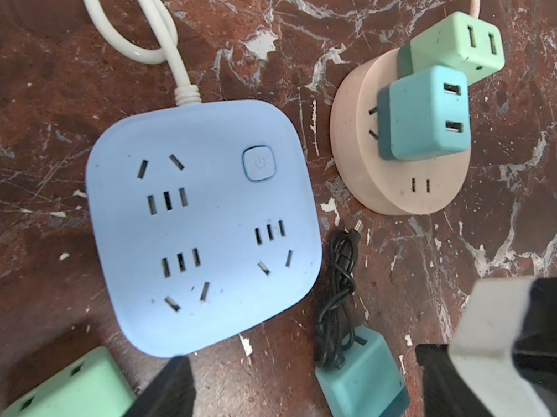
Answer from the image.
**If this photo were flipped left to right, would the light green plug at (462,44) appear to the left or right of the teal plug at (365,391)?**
Left.

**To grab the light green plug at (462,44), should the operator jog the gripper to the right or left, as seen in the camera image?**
Right.

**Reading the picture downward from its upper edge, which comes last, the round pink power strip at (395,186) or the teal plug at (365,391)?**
The teal plug.

